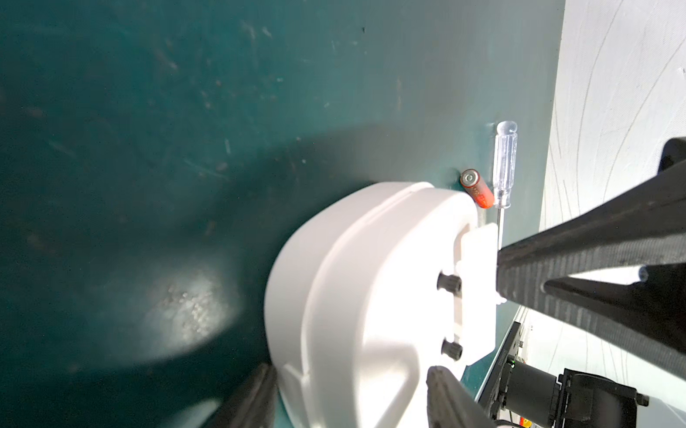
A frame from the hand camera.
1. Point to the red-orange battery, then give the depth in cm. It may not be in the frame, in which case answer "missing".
(479, 190), 20.4 centimeters
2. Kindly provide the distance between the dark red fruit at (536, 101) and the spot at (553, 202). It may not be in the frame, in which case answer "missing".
missing
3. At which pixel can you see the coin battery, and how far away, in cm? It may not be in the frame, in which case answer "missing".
missing
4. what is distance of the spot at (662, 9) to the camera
Judging by eye, the spot at (662, 9) is 41.2 centimeters from the camera.
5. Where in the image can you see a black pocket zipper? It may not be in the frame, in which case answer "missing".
missing
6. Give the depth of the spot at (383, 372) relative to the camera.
The spot at (383, 372) is at a depth of 8.0 centimeters.
